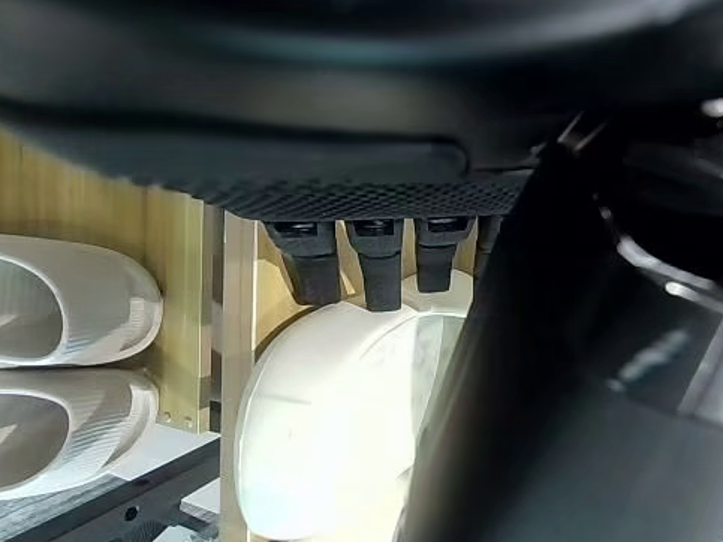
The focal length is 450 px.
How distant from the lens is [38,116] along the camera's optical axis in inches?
2.36

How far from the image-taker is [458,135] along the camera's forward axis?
0.059 m

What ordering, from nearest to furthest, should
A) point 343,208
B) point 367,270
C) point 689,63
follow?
point 689,63, point 343,208, point 367,270

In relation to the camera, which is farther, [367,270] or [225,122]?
[367,270]

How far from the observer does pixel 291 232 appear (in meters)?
0.121

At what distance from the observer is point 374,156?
6.4cm

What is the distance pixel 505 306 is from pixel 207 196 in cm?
5.4

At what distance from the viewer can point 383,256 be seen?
14.5 centimetres

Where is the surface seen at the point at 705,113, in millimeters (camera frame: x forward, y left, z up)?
(48, -41, 19)

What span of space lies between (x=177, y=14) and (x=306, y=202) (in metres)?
0.040

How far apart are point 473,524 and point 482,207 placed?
0.052m

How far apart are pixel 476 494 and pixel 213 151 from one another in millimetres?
59

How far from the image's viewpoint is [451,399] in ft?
0.216

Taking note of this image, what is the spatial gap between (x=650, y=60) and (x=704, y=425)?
41 millimetres

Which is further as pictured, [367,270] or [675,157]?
[367,270]

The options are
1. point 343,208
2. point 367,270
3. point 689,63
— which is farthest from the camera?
point 367,270

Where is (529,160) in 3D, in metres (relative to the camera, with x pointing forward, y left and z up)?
(0.063, -0.024, 0.016)

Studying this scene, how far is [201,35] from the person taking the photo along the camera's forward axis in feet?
0.167

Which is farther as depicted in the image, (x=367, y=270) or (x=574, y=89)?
(x=367, y=270)

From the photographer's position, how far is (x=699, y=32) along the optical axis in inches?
1.66

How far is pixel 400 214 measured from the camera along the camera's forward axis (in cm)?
8.9

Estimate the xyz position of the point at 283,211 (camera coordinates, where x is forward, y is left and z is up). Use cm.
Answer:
(9.1, 1.5, 1.1)
